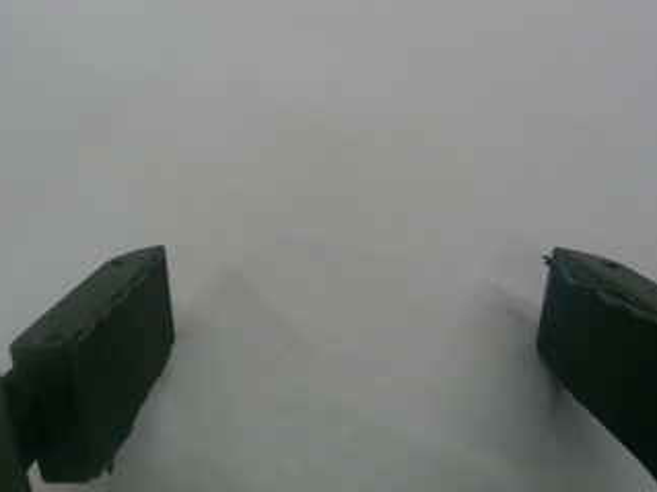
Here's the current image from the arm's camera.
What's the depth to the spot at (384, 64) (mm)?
approx. 144 mm
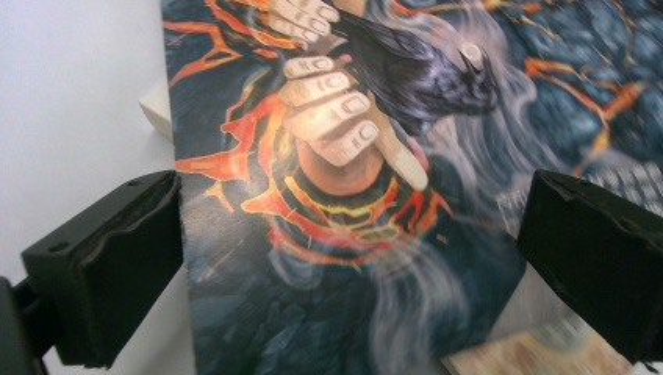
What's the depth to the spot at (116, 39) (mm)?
approx. 136 mm
